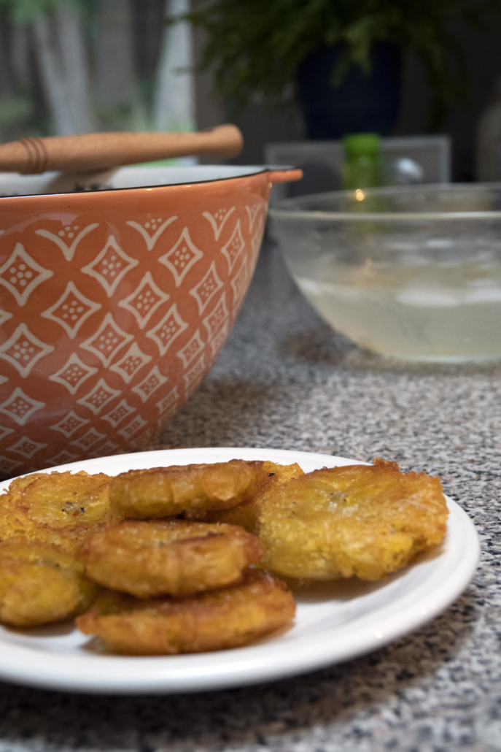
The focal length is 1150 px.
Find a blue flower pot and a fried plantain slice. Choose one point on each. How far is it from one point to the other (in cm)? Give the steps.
Blue flower pot: at (350, 95), depth ≈ 147.4 cm
Fried plantain slice: at (191, 618), depth ≈ 38.9 cm
Gap across the image ≈ 46.7 cm
Depth gap = 147.4 − 38.9 = 108.5 cm
Distance = √(gap across the image² + depth gap²) = √(46.7² + 108.5²) = 118.1 cm
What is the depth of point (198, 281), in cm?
57.3
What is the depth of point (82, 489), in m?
0.489
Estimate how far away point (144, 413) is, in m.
0.593
